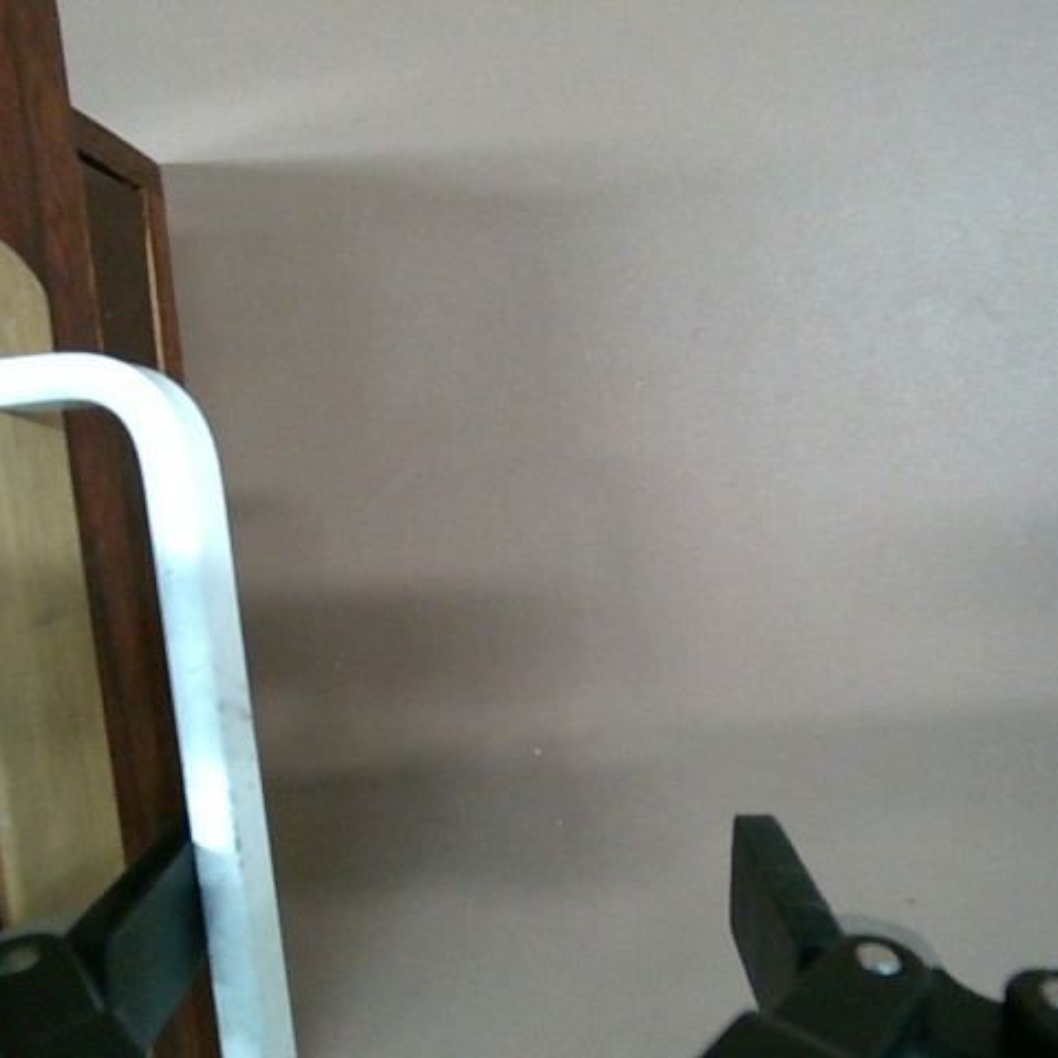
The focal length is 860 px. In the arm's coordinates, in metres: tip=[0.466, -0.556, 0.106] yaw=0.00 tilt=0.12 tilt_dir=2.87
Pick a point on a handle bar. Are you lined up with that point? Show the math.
Handle bar: pixel (201, 662)
Spot straight below the gripper: (544, 709)
Offset right in the picture ≈ -0.034 m
Offset up in the picture ≈ 0.047 m
Picture right, in the arm's axes = (cos(yaw), sin(yaw)) = (cos(0.00), sin(0.00)) = (1.000, 0.000)
Picture up, in the arm's axes = (-sin(yaw), cos(yaw)) = (0.000, 1.000)
Move = offset right · picture right + offset up · picture up = -0.034 · (1.000, 0.000) + 0.047 · (0.000, 1.000) = (-0.034, 0.047) m
New position = tip + move = (0.466, -0.556) + (-0.034, 0.047) = (0.432, -0.509) m
Distance to move = √((-0.034)² + 0.047²) = 0.058 m
Lined up (within 0.02 m)? 0.058 ≥ 0.02, so no
